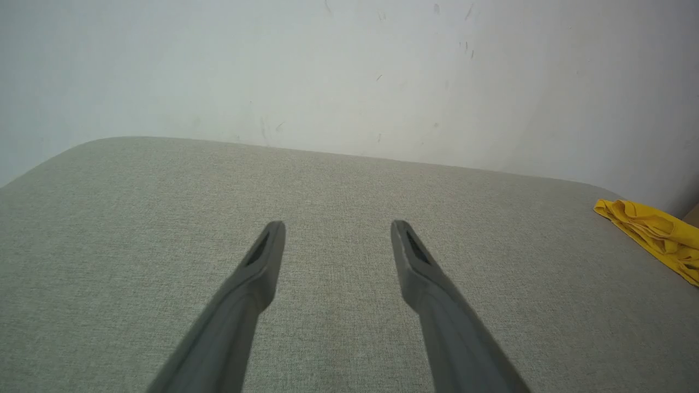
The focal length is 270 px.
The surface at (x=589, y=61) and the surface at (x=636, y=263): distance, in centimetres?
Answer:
Best guess: 48.5 cm.
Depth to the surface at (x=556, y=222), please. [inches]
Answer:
Looks like 14.2 in.
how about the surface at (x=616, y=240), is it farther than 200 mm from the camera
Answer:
yes
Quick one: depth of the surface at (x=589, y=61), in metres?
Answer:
Its depth is about 0.568 m.
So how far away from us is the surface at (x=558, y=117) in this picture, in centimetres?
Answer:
Estimated at 63.8 cm.
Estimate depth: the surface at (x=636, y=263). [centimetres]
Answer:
Looks like 31.4 cm.
